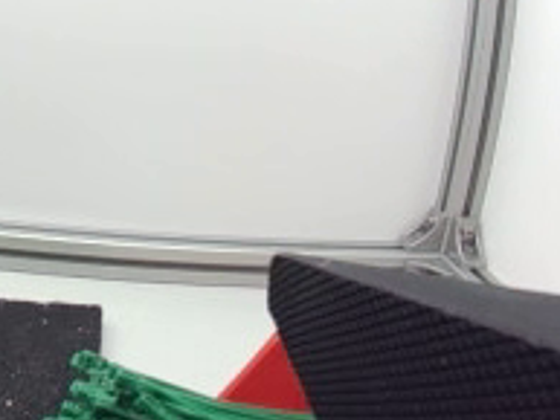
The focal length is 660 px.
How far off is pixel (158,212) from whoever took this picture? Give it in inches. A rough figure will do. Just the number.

26

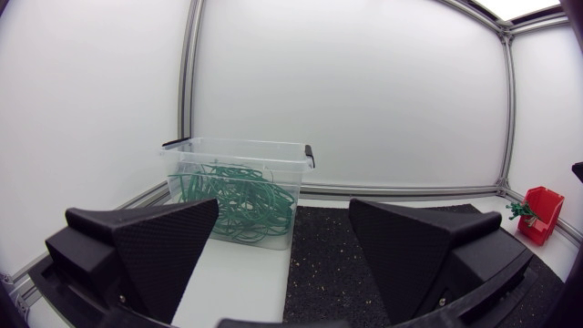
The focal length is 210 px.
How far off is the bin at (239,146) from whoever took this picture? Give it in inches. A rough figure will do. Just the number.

19

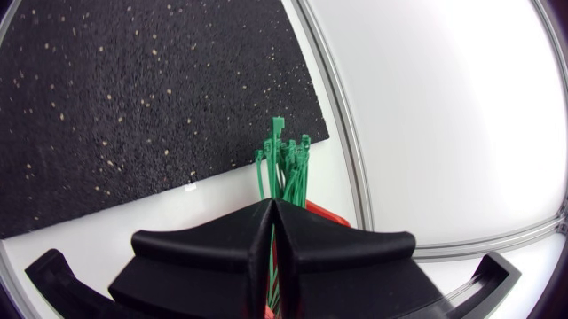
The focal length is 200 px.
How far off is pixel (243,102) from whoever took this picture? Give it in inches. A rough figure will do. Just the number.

11

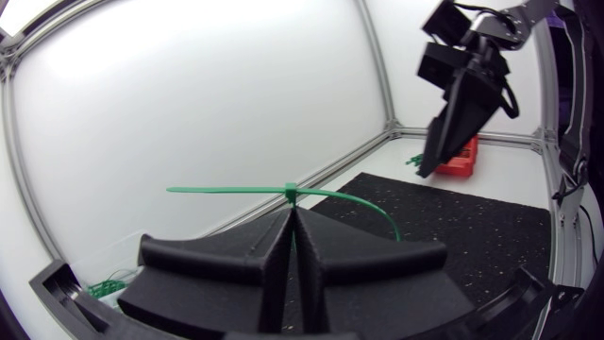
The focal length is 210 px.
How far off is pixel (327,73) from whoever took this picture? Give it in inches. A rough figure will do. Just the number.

28

